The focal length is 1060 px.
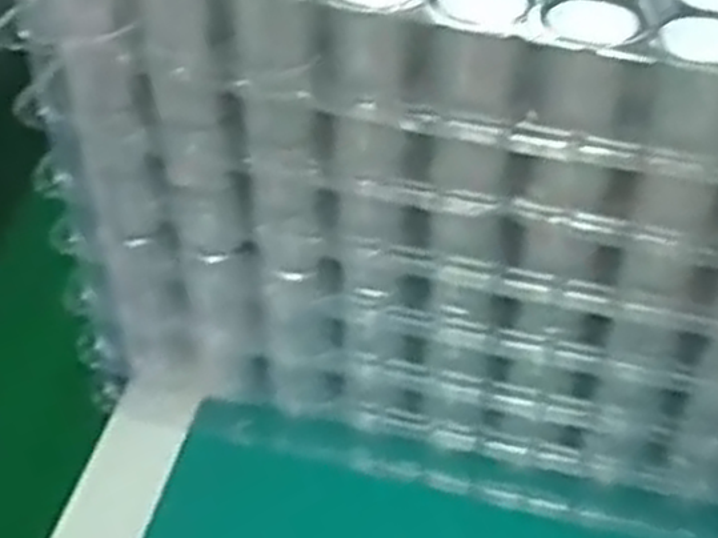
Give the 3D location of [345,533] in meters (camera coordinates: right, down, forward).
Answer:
(-0.006, 0.135, 0.552)

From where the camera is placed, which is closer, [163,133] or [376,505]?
[163,133]

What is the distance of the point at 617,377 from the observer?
17.66 inches

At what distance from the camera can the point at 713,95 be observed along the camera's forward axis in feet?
1.123

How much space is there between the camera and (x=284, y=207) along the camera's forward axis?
448mm

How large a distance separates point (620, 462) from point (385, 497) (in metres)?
0.124

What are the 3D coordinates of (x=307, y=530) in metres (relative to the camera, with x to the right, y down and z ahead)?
(-0.026, 0.134, 0.555)

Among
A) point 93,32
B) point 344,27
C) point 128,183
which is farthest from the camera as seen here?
point 128,183

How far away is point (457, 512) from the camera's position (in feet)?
1.753

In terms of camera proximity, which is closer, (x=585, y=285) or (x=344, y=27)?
(x=344, y=27)

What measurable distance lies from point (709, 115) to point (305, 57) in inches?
5.80

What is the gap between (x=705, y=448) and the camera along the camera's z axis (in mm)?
462

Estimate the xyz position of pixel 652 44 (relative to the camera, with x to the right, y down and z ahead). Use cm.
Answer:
(9.8, -7.5, 34.6)

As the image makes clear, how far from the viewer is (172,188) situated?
46.5 cm

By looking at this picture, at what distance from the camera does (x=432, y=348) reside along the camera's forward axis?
1.581 feet

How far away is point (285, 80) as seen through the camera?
1.329 feet

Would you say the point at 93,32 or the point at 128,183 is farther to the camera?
the point at 128,183

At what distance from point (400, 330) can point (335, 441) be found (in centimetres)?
10.3

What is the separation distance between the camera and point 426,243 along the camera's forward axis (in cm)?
43.7

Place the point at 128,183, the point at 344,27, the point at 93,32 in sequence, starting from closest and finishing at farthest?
the point at 344,27 → the point at 93,32 → the point at 128,183

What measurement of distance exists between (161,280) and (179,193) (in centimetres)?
6.1

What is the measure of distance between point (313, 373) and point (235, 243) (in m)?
0.084

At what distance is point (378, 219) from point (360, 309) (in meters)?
0.054
